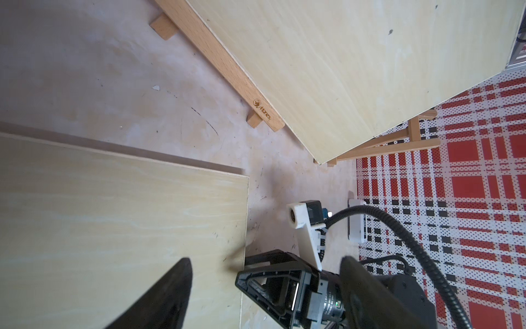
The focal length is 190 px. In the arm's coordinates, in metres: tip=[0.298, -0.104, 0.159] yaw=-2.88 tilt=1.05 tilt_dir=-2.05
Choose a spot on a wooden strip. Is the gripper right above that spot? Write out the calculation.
Wooden strip: pixel (251, 93)
Spot straight below the gripper: (156, 238)
Error right in the image ≈ 0.069 m
Error up in the image ≈ 0.161 m
Image right, in the arm's axes = (cos(yaw), sin(yaw)) = (cos(-2.88), sin(-2.88)) = (-0.966, -0.259)
Image up, in the arm's axes = (-sin(yaw), cos(yaw)) = (0.259, -0.966)
Move = error right × image right + error up × image up = 0.069 × (-0.966, -0.259) + 0.161 × (0.259, -0.966) = (-0.025, -0.173) m
Target = tip + move = (0.298, -0.104) + (-0.025, -0.173) = (0.273, -0.277) m
Distance to move = √((-0.025)² + (-0.173)²) = 0.175 m
Lined up (within 0.02 m)? 0.175 ≥ 0.02, so no
